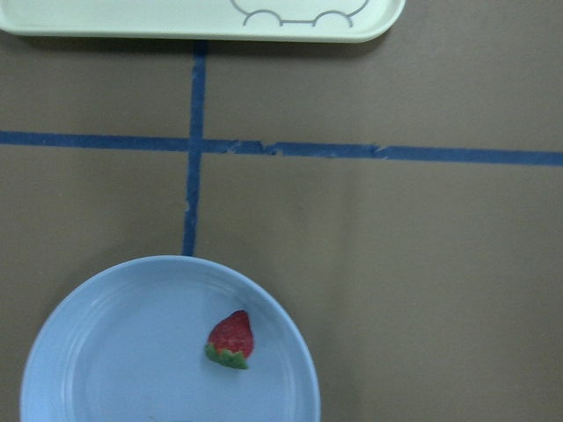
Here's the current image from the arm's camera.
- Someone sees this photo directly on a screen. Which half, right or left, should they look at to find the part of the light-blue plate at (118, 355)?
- left
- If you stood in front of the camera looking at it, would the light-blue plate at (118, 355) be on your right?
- yes
